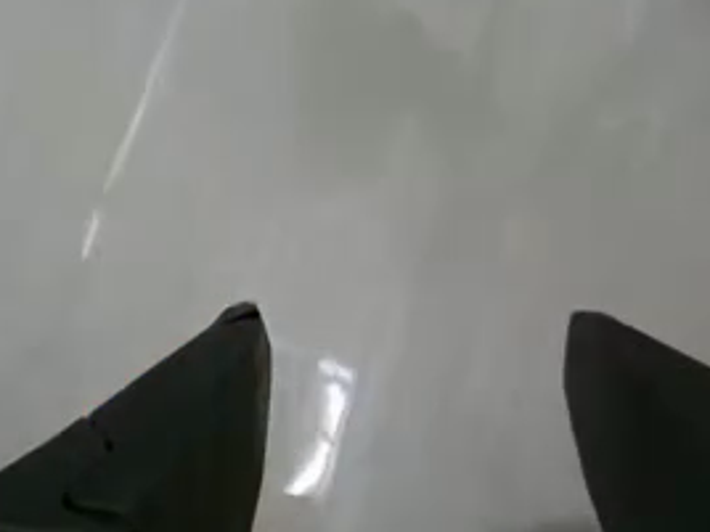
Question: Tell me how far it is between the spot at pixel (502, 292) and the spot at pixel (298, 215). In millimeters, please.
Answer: 85 mm

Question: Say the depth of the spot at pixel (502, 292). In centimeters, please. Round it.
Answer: 34 cm

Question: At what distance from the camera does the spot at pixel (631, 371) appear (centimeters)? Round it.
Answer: 9 cm

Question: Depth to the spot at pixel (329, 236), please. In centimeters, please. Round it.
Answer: 33 cm

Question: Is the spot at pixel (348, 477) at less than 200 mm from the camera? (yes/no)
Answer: No

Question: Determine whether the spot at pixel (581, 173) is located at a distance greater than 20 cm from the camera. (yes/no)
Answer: Yes

